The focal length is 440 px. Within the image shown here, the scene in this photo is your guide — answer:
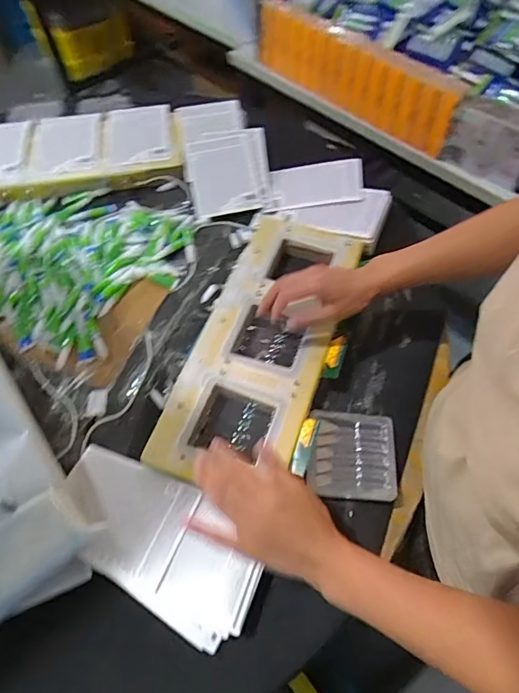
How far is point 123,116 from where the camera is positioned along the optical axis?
869 millimetres

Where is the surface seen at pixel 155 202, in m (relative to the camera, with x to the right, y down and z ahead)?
(-0.188, -0.262, 0.806)

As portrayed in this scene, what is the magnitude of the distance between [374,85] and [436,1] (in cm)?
24.1

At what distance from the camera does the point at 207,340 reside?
1.989ft

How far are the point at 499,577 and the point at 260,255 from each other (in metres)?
0.485

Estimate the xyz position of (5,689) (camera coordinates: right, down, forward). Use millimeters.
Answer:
(-243, 329, 425)

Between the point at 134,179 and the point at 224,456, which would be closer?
the point at 224,456

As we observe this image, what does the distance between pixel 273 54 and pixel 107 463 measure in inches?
34.40

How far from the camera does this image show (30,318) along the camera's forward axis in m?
0.656

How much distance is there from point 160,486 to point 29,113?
2.799ft

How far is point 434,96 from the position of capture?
0.778 metres

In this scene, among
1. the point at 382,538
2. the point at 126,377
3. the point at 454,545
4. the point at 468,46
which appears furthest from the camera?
the point at 468,46

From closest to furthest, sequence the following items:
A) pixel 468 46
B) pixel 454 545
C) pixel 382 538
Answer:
pixel 454 545
pixel 382 538
pixel 468 46

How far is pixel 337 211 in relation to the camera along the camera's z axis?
729 mm

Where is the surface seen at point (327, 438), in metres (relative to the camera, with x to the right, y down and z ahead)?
(0.084, 0.114, 0.552)

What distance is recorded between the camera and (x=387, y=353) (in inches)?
24.68

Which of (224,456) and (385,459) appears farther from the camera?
(385,459)

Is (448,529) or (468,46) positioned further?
(468,46)

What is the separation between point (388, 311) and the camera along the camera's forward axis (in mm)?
657

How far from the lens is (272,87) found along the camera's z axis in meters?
1.072

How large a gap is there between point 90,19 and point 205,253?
208.4cm

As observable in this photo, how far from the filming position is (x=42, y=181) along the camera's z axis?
2.606ft

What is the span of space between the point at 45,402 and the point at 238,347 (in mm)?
278
